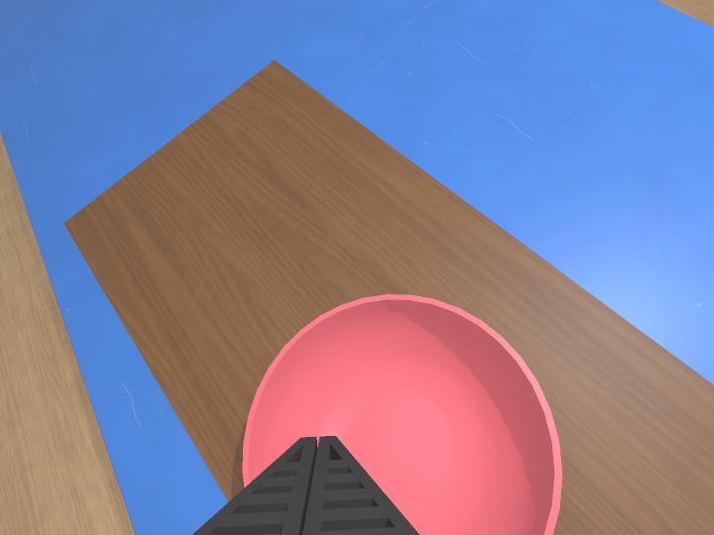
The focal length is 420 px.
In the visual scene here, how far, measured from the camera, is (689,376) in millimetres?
222

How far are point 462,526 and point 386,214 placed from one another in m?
0.193

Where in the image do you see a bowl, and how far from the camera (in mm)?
(417, 414), 237 mm

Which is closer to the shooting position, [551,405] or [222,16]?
[551,405]

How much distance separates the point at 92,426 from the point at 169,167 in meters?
0.890

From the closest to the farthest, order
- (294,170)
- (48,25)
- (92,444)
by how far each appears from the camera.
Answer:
(294,170), (48,25), (92,444)

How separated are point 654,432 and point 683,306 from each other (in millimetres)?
74

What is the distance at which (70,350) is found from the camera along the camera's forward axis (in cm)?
107.6

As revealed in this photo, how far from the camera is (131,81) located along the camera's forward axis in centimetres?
42.6

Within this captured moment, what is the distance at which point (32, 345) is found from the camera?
3.629ft

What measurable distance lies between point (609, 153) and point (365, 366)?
219 millimetres

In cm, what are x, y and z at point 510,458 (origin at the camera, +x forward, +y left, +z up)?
(20.7, -7.6, -9.5)

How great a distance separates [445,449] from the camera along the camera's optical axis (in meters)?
0.227

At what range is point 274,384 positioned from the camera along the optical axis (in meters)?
0.223

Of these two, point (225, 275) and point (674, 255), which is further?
point (225, 275)

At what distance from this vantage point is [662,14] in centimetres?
32.5

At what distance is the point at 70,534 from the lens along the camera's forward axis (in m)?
0.886

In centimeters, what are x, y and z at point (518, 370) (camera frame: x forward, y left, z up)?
(19.9, -7.7, -4.9)
